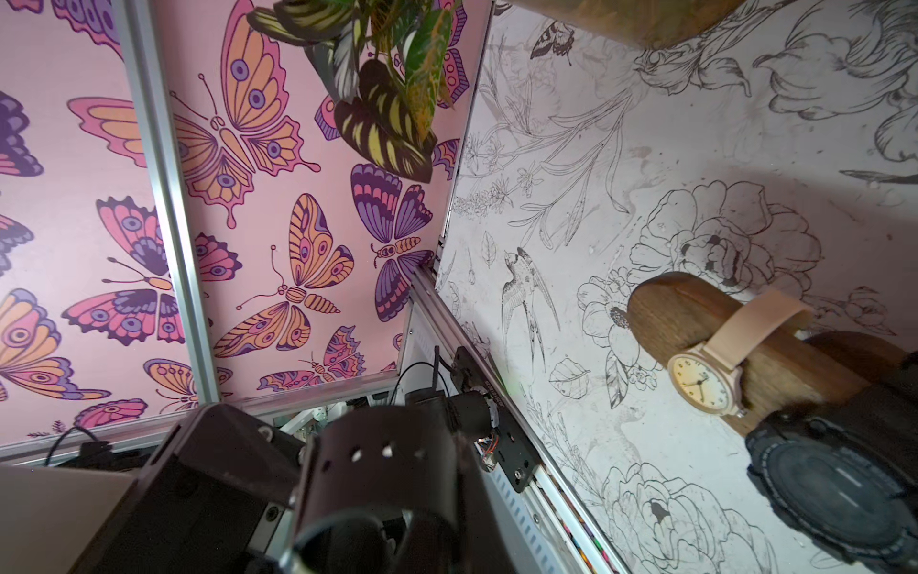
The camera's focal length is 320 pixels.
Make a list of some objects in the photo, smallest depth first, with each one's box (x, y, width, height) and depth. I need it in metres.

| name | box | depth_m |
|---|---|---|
| wooden object | [627, 272, 269, 164] | 0.178 |
| green leafy plant | [248, 0, 205, 183] | 0.197 |

